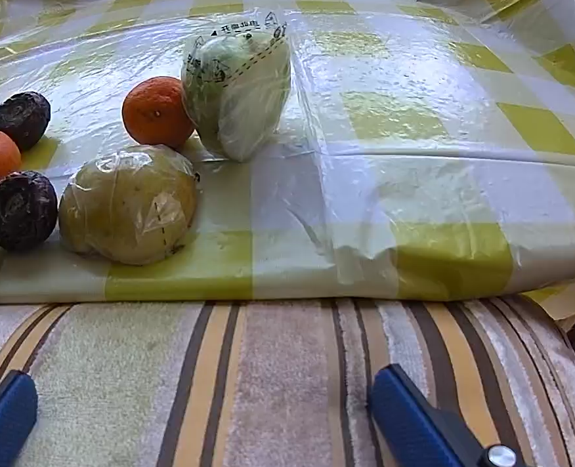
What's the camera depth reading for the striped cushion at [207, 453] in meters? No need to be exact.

0.09 m

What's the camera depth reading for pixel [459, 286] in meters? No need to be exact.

0.16 m

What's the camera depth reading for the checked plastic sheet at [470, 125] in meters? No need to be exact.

0.22 m

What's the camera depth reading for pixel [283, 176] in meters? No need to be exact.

0.19 m

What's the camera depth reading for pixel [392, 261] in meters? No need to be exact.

0.15 m

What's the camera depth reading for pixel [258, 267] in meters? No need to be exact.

0.15 m

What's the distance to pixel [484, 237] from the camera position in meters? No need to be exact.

0.16 m

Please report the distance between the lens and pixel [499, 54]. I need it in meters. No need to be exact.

0.32 m

